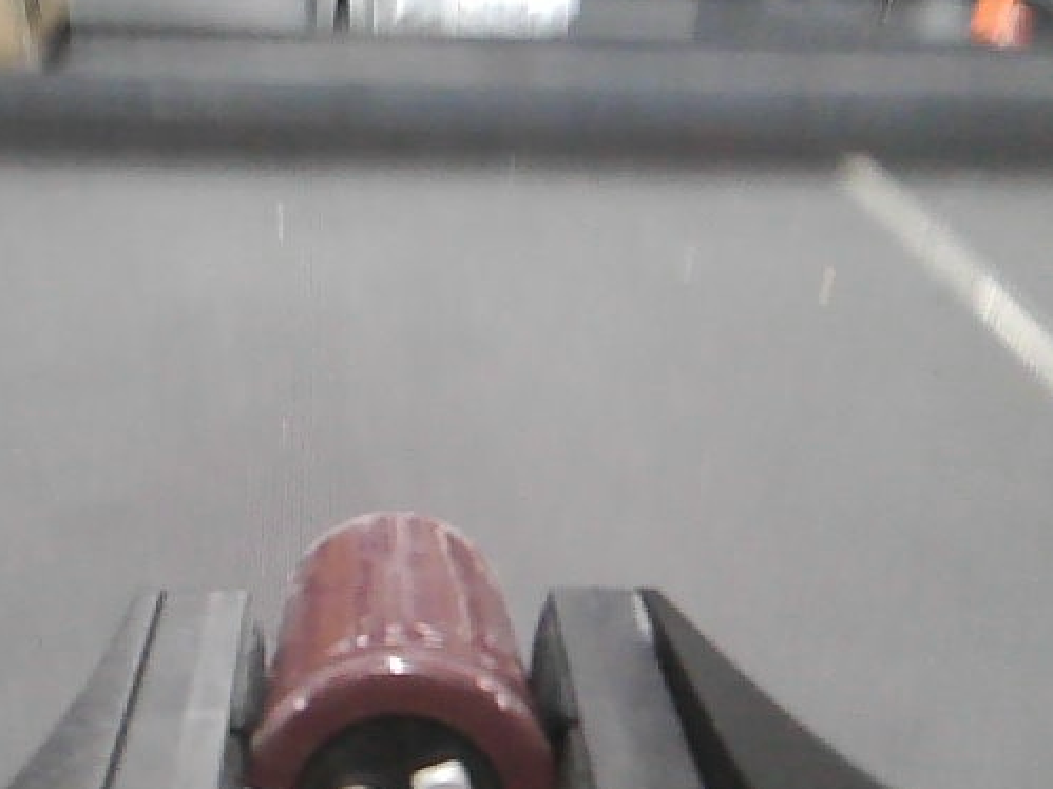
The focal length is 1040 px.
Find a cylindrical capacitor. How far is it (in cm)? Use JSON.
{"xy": [399, 783], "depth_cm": 9.8}
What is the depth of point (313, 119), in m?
0.853
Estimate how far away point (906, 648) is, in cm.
45.7
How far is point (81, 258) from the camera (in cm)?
72.1
